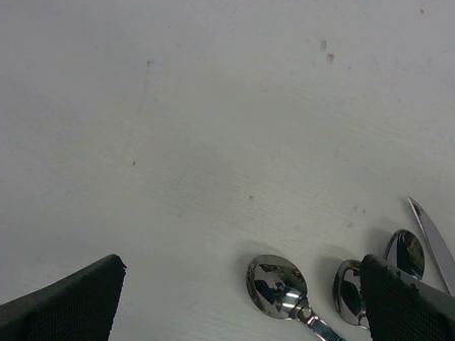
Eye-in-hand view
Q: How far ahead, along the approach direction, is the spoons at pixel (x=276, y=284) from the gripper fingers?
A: Still 7.0 centimeters.
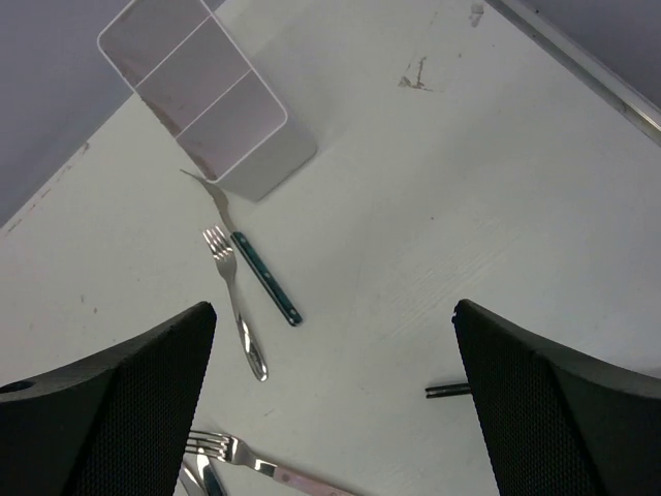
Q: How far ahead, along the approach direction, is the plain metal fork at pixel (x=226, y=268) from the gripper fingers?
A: Still 17.8 centimeters.
